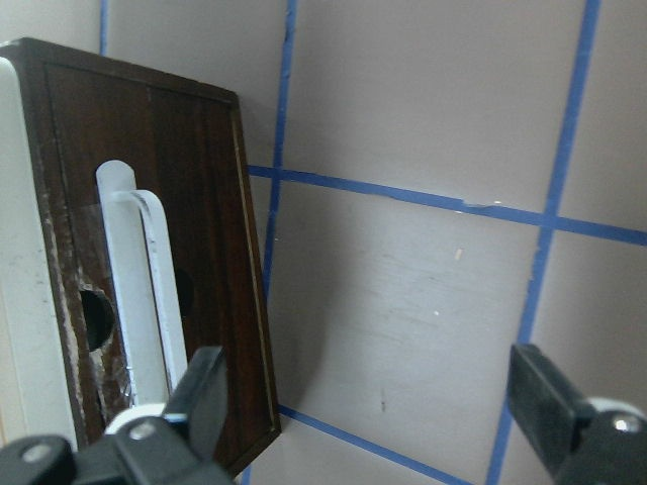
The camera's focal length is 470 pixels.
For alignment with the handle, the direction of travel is left.
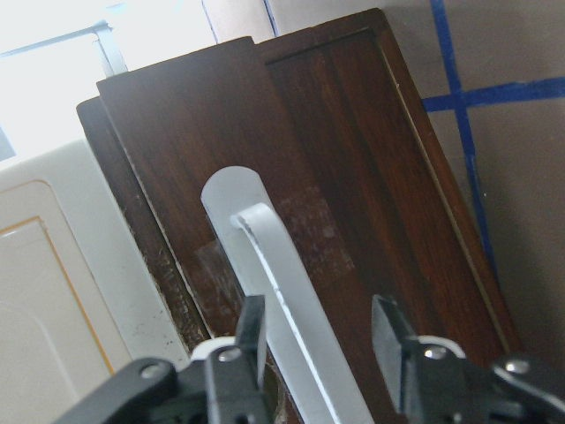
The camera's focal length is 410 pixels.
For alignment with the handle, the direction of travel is left.
